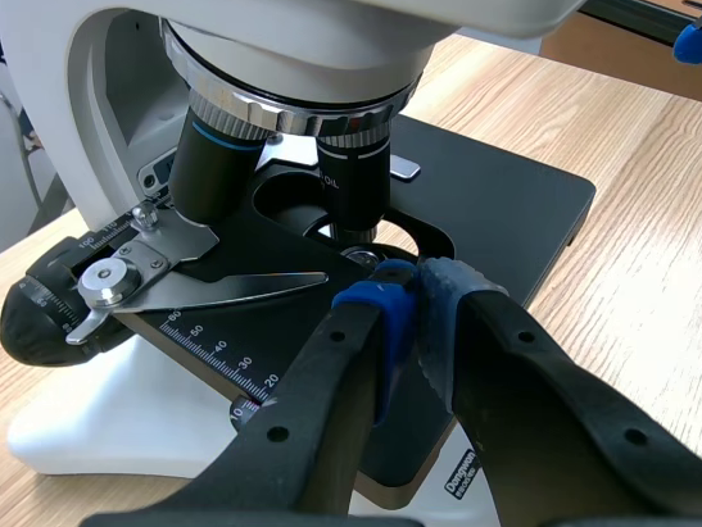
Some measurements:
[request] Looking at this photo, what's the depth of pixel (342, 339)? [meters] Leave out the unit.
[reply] 0.095
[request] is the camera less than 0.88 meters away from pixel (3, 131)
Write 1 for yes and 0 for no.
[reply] 0
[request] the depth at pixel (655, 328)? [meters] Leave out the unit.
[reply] 0.354
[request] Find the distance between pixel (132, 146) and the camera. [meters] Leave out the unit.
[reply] 0.200
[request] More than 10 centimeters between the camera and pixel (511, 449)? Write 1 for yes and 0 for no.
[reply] 0
